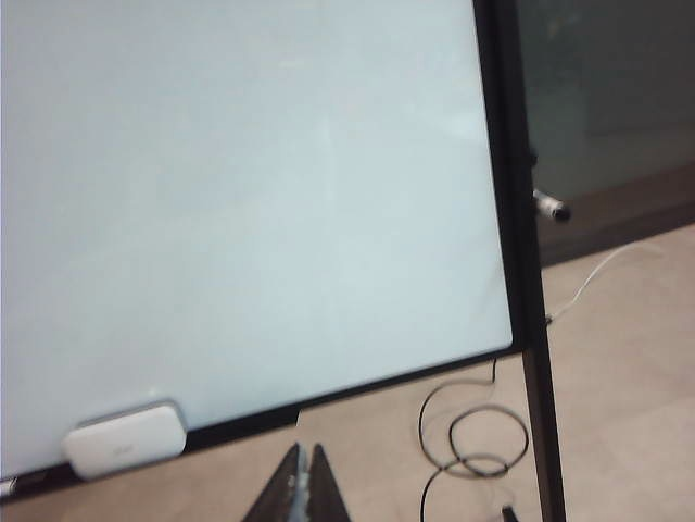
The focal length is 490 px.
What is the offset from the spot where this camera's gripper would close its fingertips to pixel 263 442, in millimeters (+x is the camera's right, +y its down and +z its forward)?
(-286, 558, 1520)

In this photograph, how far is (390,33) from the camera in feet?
1.55

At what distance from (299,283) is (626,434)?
1145mm

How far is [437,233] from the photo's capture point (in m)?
0.55

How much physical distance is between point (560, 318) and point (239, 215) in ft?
5.30

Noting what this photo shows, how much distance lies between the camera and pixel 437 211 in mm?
537

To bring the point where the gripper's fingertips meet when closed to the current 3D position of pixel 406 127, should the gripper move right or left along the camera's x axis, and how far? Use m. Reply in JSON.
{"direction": "right", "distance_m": 0.063}

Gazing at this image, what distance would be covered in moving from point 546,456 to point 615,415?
0.83 metres

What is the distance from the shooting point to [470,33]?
1.573ft

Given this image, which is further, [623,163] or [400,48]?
[623,163]

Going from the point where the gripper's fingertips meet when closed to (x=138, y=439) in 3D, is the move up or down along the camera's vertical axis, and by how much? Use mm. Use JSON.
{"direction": "down", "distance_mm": 167}

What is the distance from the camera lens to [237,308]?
1.808ft

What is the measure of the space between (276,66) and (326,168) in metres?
0.11

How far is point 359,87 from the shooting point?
486mm

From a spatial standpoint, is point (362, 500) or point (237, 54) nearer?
point (237, 54)

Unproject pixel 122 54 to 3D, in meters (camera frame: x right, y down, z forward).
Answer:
(-0.213, -0.187, 0.455)

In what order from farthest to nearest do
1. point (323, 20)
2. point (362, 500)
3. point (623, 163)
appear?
point (623, 163), point (362, 500), point (323, 20)

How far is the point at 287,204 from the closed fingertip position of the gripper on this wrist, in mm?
436

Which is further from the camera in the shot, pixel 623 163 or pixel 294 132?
pixel 623 163

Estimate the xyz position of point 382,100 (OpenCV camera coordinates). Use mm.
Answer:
(29, -158, 492)

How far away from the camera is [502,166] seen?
522 millimetres

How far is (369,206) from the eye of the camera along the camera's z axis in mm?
527

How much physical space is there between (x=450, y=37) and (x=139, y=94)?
30.1 cm

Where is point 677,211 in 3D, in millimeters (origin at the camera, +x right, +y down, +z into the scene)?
(1407, -208, 2158)

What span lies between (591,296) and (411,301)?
1.60 meters

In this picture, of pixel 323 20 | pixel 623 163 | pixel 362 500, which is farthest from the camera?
pixel 623 163

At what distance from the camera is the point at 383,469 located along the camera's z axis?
1.38 meters
